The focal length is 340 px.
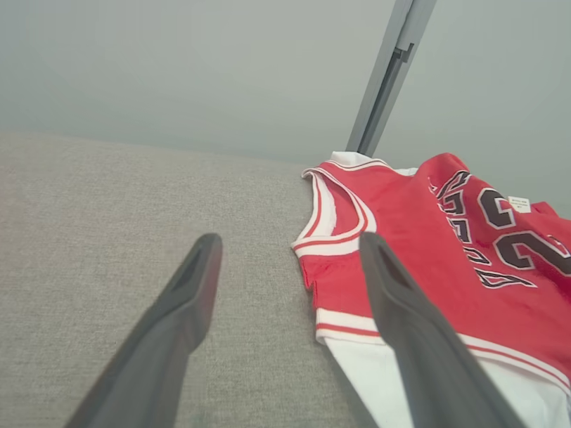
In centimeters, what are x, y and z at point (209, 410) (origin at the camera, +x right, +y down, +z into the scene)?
(-3.6, 9.3, 16.1)

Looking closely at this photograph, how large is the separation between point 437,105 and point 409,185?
0.442 m

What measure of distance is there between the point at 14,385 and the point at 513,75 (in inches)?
34.30

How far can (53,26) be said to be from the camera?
0.511 metres

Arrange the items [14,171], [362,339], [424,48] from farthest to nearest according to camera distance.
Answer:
[424,48] > [14,171] > [362,339]

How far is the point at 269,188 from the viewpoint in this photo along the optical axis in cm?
34.6

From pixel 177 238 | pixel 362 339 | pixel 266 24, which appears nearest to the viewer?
pixel 362 339

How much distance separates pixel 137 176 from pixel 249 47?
367mm

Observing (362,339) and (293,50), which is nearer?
(362,339)

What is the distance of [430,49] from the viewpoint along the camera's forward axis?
2.079 ft

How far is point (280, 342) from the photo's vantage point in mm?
197

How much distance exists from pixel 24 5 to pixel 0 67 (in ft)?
0.344

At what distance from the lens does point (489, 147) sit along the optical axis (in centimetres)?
77.2

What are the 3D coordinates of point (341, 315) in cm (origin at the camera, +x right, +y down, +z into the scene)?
(3.4, 6.0, 20.4)

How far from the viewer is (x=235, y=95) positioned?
0.617 m

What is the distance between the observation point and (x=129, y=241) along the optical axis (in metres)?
0.236

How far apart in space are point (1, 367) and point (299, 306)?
0.155m

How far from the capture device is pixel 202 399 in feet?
0.539

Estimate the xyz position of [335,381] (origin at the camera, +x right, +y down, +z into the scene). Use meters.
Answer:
(0.027, 0.092, 0.185)

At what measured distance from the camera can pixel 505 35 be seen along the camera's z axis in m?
0.632

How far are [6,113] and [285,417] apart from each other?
0.664 meters

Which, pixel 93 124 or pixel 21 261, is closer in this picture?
pixel 21 261

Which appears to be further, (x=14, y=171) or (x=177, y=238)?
(x=14, y=171)
